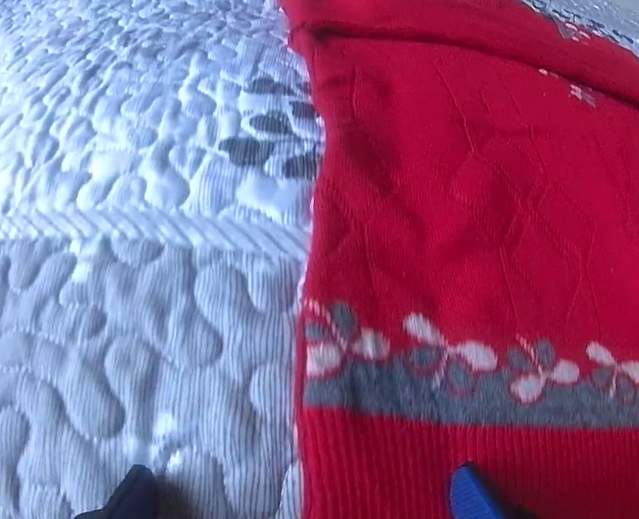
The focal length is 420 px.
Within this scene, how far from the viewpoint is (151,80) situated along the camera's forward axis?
0.22 m

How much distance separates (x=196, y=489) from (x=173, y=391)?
31 millimetres

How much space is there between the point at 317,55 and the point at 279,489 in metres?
0.23

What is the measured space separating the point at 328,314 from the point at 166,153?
0.360 ft

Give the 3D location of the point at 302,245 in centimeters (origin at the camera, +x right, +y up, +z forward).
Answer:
(-0.6, 0.5, 15.5)

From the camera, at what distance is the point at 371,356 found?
124 millimetres

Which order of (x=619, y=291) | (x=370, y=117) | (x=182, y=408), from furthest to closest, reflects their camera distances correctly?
1. (x=370, y=117)
2. (x=619, y=291)
3. (x=182, y=408)

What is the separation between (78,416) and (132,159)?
11.6 centimetres

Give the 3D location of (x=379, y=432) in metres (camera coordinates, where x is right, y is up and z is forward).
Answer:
(0.018, -0.049, 0.112)

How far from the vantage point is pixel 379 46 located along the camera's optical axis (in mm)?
258

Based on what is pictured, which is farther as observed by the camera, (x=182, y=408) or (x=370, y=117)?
(x=370, y=117)

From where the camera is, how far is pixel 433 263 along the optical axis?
150 millimetres

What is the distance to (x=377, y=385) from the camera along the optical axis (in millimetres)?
120

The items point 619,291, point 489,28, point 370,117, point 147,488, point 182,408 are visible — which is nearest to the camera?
point 147,488

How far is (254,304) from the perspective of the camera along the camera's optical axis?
0.453ft

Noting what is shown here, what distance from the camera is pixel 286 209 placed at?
0.540 ft

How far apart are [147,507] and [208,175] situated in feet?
0.42

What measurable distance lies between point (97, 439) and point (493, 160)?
0.20m

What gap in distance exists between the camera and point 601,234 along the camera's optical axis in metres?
0.17

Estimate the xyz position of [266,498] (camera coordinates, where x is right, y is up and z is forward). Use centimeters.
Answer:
(-1.5, -6.7, 10.4)

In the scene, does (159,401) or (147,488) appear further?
(159,401)

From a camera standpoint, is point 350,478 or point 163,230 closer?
point 350,478

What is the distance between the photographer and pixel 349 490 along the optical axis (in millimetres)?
101
